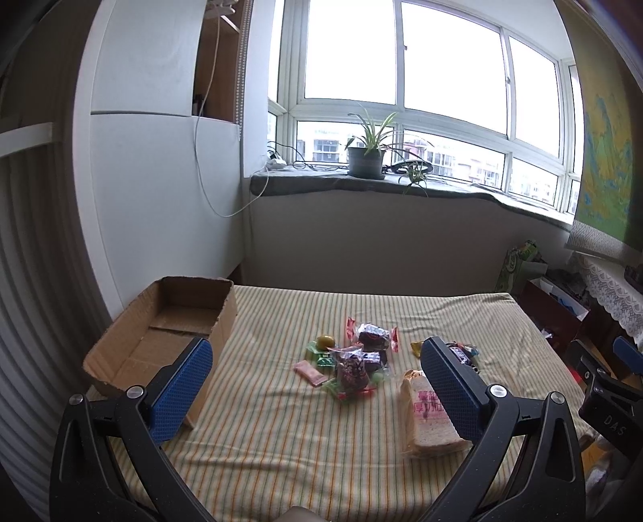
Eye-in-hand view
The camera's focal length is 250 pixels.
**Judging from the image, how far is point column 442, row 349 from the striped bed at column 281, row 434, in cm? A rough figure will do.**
23

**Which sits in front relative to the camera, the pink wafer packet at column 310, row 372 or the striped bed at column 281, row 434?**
striped bed

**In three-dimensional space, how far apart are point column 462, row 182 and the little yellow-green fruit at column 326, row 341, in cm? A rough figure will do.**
157

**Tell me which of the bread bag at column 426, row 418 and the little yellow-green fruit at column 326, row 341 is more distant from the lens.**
little yellow-green fruit

